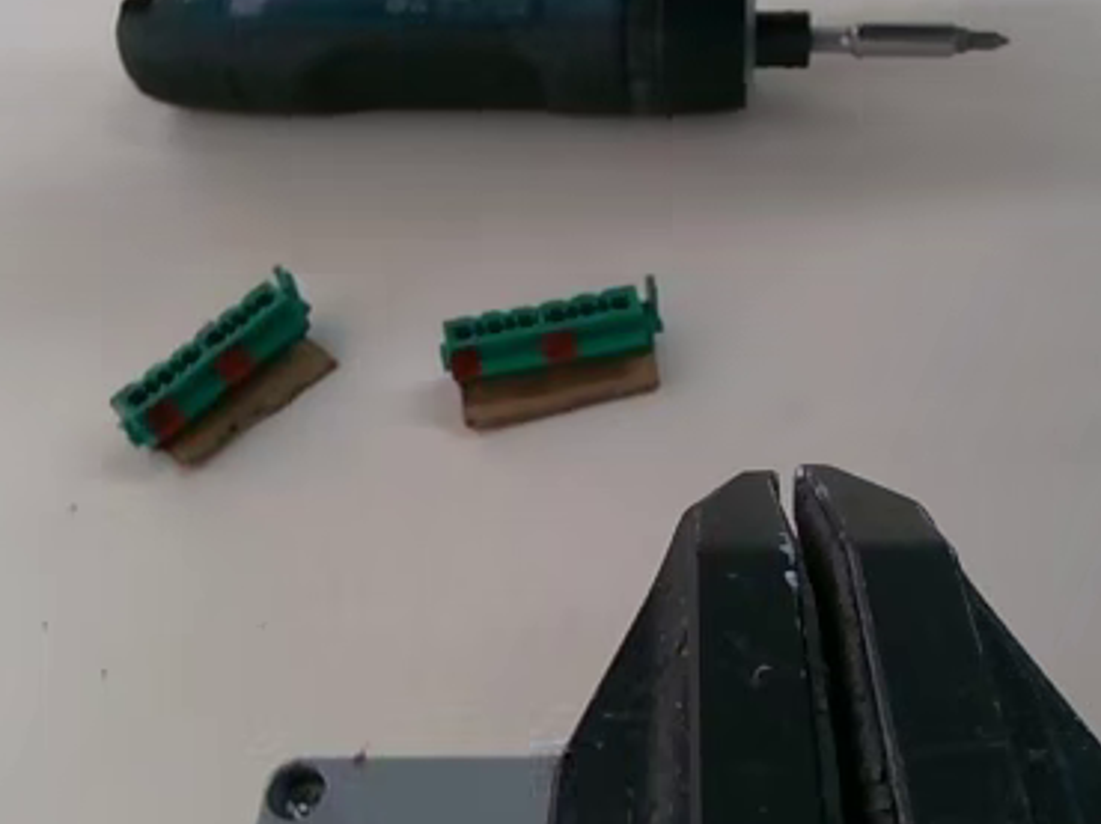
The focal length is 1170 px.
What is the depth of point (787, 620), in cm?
7.1
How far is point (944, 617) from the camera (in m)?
0.069
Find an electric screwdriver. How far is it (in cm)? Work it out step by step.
Position in the image: (608, 37)
Opposite edges: (117, 38), (1001, 38)
Size in the image = 1001 - 117 = 884 px
Physical size ≈ 22.7 cm
Distance from the camera = focal length × physical size / size in the image = 1170 × 22.7 / 884 = 30.0 cm
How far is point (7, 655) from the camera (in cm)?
21.1
